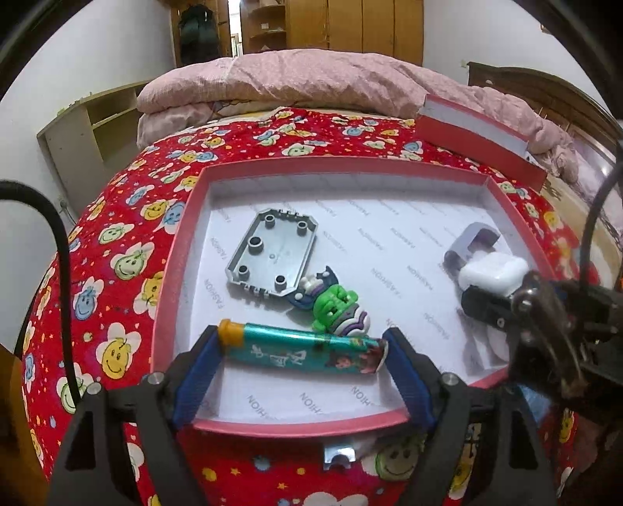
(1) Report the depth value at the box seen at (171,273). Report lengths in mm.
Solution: 117 mm
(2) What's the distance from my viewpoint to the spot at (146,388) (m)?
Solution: 0.062 m
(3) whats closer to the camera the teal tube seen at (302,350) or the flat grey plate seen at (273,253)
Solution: the teal tube
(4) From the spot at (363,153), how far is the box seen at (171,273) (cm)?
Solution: 26.1 cm
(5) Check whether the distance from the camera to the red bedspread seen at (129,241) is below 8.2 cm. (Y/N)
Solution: N
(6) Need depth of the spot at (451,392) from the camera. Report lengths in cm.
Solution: 6.1 cm
